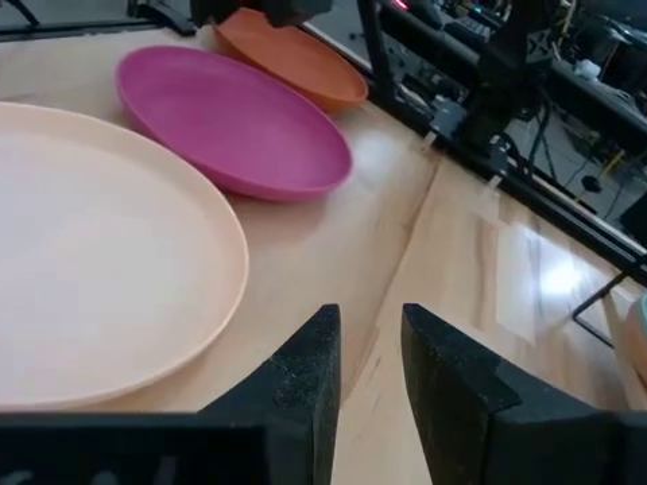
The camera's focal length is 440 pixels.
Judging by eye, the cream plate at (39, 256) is 8.0 inches from the camera.
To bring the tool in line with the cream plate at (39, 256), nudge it left.
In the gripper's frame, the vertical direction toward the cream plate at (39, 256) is down.
